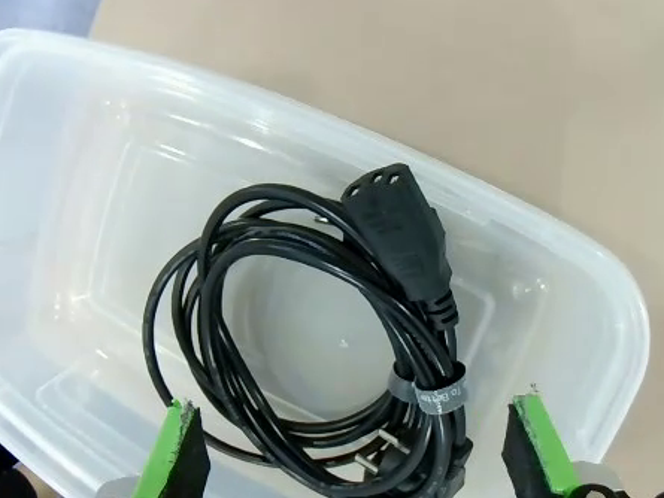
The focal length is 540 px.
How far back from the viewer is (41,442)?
0.251 metres

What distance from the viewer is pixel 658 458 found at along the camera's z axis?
26.1 centimetres

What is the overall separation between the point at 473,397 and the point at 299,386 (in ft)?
0.336

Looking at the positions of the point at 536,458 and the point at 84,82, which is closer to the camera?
the point at 536,458

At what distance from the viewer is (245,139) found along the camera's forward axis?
30.6 centimetres

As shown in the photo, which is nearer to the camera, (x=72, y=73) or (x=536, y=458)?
(x=536, y=458)

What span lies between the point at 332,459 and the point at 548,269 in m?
0.163

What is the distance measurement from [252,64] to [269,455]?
222 mm

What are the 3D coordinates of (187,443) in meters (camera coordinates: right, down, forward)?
(-0.036, 0.047, 0.124)

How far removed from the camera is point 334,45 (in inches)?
11.33

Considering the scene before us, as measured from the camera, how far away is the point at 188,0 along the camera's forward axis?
12.17 inches

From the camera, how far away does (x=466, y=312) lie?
11.19 inches

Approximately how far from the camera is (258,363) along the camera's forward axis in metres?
0.320

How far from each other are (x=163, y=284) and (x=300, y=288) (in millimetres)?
78

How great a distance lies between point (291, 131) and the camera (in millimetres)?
193

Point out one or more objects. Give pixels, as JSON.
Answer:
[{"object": "clear plastic bin", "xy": [47, 203]}]

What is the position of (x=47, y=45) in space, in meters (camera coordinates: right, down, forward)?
(-0.134, -0.096, 0.218)

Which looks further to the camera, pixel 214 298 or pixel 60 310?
pixel 60 310
